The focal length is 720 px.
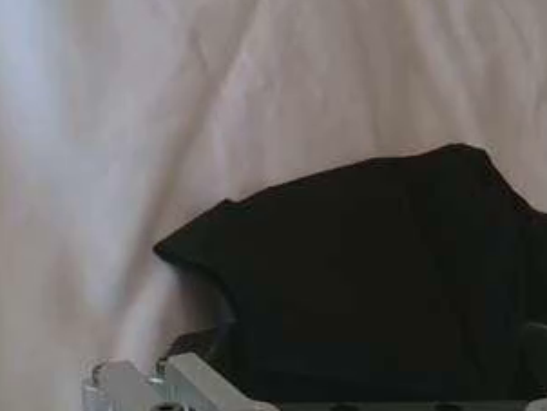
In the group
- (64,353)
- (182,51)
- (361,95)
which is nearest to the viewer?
(64,353)

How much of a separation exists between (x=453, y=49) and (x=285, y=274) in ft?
0.77

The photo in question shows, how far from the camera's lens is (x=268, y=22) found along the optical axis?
0.29 meters

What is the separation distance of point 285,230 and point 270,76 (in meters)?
0.07

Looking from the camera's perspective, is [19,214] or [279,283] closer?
[19,214]

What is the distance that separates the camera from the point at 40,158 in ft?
0.69

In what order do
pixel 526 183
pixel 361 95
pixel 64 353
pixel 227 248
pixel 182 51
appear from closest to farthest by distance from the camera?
pixel 64 353, pixel 227 248, pixel 182 51, pixel 361 95, pixel 526 183

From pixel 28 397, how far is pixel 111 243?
0.05 m

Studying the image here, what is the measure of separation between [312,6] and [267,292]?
14.2 cm

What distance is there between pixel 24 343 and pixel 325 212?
0.379 ft

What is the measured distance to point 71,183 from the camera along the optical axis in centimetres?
21.2

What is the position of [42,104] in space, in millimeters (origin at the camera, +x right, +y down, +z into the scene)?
(-68, -30, 217)

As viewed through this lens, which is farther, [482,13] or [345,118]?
[482,13]

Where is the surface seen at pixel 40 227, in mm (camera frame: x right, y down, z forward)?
(-63, 6, 201)

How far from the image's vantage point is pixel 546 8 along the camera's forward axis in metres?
0.56

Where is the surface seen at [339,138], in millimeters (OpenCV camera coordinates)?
(28, -28, 294)

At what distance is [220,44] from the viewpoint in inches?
10.52

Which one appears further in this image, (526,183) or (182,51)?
(526,183)

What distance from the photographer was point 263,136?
26.5 cm

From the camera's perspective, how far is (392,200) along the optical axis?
0.29 metres

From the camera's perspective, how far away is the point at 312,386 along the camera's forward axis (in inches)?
9.19

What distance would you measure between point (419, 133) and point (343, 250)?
116 millimetres

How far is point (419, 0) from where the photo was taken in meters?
0.41
